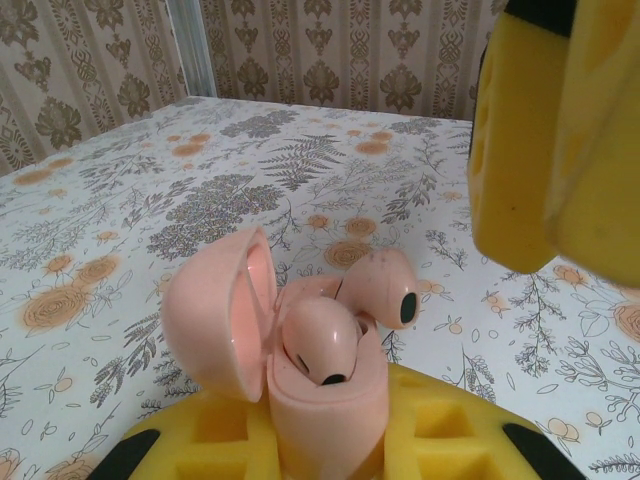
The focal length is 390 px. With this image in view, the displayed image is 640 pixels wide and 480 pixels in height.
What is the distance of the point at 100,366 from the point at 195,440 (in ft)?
0.695

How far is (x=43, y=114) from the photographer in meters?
0.533

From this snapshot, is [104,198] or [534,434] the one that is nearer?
[534,434]

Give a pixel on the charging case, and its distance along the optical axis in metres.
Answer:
(325, 405), 0.056 metres

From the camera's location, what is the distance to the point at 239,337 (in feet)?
0.206

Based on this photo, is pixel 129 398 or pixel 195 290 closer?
pixel 195 290

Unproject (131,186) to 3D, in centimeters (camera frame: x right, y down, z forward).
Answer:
(-21.3, -6.0, 43.0)

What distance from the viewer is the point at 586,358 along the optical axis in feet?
0.736

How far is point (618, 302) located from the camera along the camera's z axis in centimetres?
25.8

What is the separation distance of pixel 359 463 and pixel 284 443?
0.040 ft

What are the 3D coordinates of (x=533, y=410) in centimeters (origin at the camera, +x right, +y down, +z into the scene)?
(10.9, 8.8, 20.0)

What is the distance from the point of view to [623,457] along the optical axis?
0.592ft

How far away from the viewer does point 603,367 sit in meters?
0.219

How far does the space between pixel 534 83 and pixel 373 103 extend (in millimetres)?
610

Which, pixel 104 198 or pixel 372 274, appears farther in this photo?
pixel 104 198

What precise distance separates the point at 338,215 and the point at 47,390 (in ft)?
0.816

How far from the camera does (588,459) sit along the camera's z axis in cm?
18.0

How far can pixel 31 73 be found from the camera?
51.0 cm
